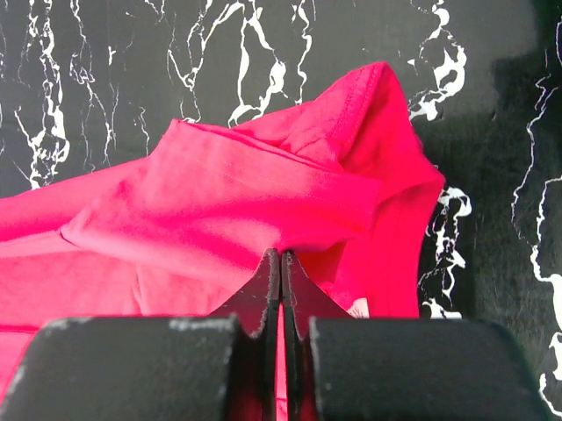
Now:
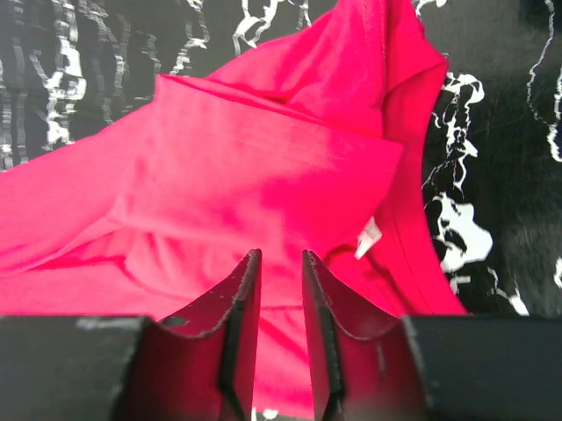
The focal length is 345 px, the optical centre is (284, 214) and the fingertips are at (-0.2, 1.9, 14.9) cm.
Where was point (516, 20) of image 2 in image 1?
[502, 145]
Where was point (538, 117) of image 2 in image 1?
[521, 237]
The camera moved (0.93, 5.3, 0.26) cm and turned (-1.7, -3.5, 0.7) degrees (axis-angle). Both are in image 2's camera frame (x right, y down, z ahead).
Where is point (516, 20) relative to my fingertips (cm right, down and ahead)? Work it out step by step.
Match in image 1: (502, 145)
Lens distortion: small
Without the rotation = (502, 145) rotated by (1.7, 3.5, -0.7) degrees = (533, 128)
Parallax in y = 128 - 20 = 108 px
Pixels from centre = 128 - 214 = -86 px
Depth = (focal length × move down - pixels from centre × move ahead) / parallax = (345 × 5.3 - (-86) × 0.26) / 108 = (1828.5 - (-22.36)) / 108 = 1850.86 / 108 = 17.1 cm
Right of the camera ≈ 11.7 cm
Down from the camera ≈ -9.7 cm
From the fingertips = (right, down, depth) - fingertips = (11.7, -9.7, 17.1) - (-0.2, 1.9, 14.9) = (11.9, -11.6, 2.2) cm
Would closing now pinch that exact spot? no
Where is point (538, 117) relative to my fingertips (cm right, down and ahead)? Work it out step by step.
Match in image 1: (521, 237)
Lens distortion: small
Without the rotation = (521, 237) rotated by (1.7, 3.5, -0.7) degrees = (553, 224)
Parallax in y = 224 - 117 = 107 px
Pixels from centre = 224 - 214 = 10 px
Depth = (focal length × move down - pixels from centre × move ahead) / parallax = (345 × 5.3 - 10 × 0.26) / 107 = (1828.5 - 2.6) / 107 = 1825.9 / 107 = 17.1 cm
Right of the camera ≈ 12.8 cm
Down from the camera ≈ -4.9 cm
From the fingertips = (right, down, depth) - fingertips = (12.8, -4.9, 17.1) - (-0.2, 1.9, 14.9) = (13.0, -6.8, 2.2) cm
Would closing now pinch that exact spot? no
